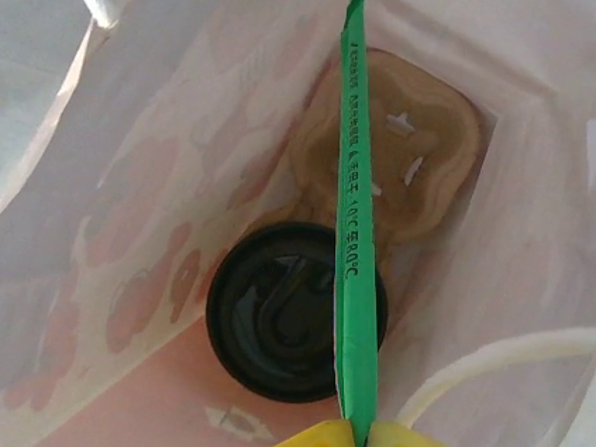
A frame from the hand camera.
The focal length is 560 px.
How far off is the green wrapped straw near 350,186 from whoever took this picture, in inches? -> 5
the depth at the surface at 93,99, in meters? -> 0.15
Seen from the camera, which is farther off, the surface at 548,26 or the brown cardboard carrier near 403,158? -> brown cardboard carrier near 403,158
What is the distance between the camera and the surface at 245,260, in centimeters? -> 27
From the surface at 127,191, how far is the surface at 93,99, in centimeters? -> 6
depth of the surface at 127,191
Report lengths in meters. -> 0.21
